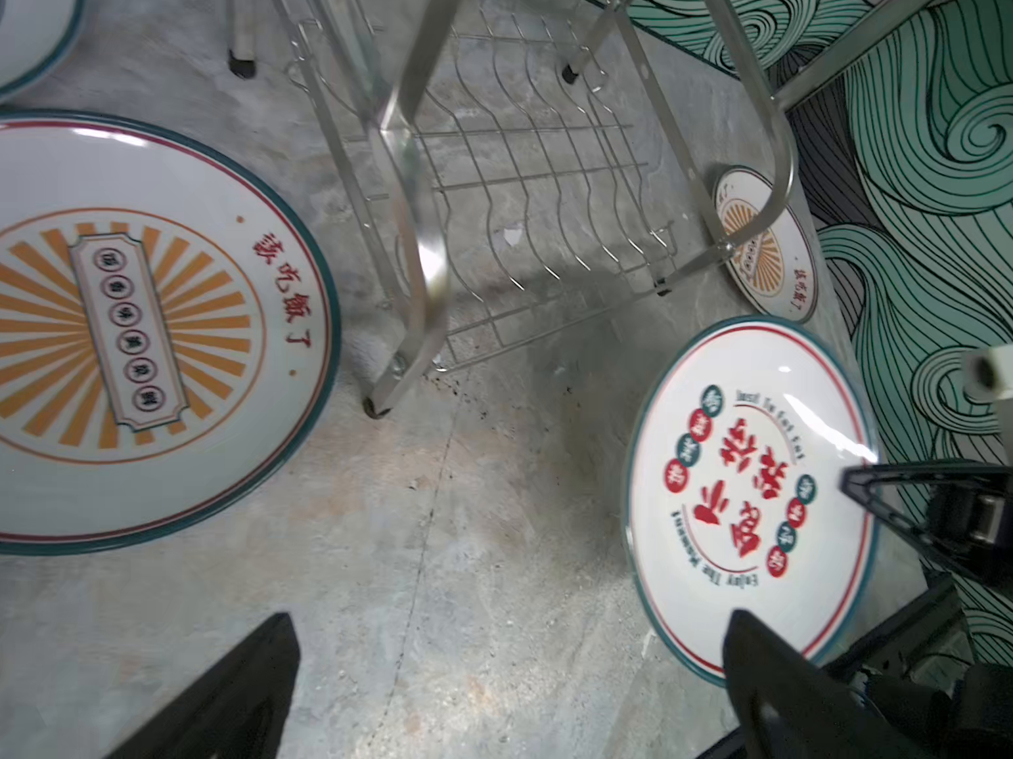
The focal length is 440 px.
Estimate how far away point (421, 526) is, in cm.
27.5
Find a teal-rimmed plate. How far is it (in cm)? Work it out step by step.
Position in the image: (114, 311)
Edge pixels: (114, 117), (114, 546)
Span in the image = 546 - 117 = 429 px
Physical span: about 20.0 cm
Distance from the camera = focal length * physical span / span in the image = 440 * 20.0 / 429 = 20.5 cm
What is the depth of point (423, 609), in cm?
26.3
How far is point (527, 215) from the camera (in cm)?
38.4
